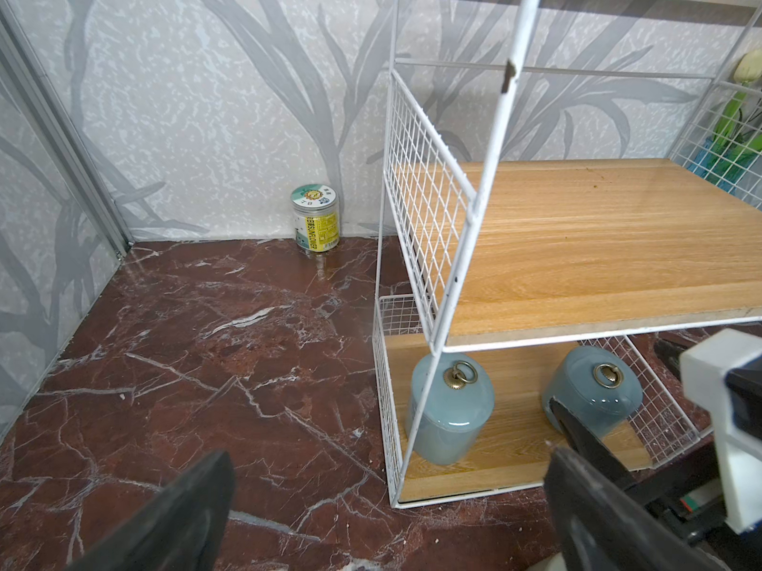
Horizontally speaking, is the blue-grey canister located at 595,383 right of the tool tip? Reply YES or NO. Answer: YES
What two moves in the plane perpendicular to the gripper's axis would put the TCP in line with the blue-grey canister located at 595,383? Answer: 209 mm to the right, 142 mm down
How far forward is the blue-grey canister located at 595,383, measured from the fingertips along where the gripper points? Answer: about 184 mm
